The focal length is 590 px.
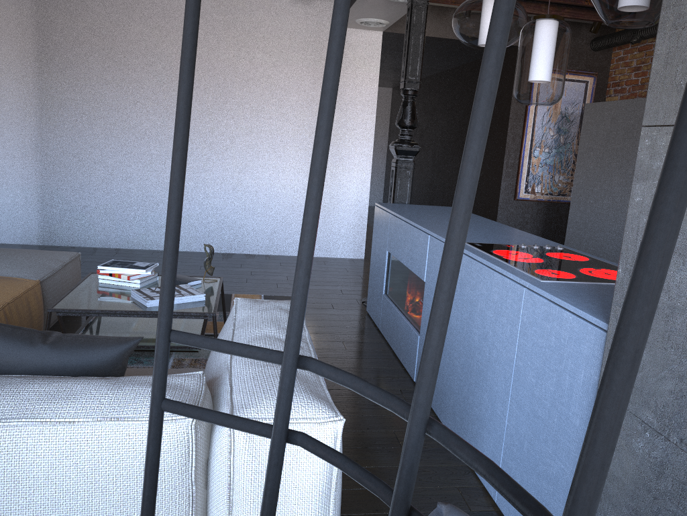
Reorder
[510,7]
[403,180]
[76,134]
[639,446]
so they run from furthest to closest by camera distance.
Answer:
[76,134]
[403,180]
[639,446]
[510,7]

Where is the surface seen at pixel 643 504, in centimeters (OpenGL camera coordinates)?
(69, -55, -136)

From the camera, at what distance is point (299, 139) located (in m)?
6.29

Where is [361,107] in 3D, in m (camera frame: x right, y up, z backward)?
(0.19, 1.63, -6.32)

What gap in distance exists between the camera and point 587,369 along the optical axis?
162 centimetres

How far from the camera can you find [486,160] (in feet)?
23.5

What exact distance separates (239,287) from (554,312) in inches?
140

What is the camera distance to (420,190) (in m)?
9.83

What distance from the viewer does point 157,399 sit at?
0.49 metres

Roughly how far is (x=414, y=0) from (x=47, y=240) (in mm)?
4322

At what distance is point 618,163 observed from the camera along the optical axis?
5273 millimetres

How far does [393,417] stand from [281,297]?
211 cm

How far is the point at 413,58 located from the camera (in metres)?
4.40

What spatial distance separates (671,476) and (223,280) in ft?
14.1

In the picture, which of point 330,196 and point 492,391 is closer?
point 492,391

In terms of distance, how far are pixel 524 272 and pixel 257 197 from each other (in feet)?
14.9

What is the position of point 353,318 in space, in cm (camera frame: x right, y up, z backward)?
(8, -42, -435)

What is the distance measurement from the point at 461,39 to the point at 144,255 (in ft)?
13.6

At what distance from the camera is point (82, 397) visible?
4.34 feet

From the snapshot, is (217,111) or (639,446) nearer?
(639,446)

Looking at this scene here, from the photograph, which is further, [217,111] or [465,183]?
[217,111]

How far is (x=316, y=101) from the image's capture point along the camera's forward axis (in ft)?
20.5

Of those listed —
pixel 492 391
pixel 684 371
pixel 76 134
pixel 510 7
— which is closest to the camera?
pixel 510 7
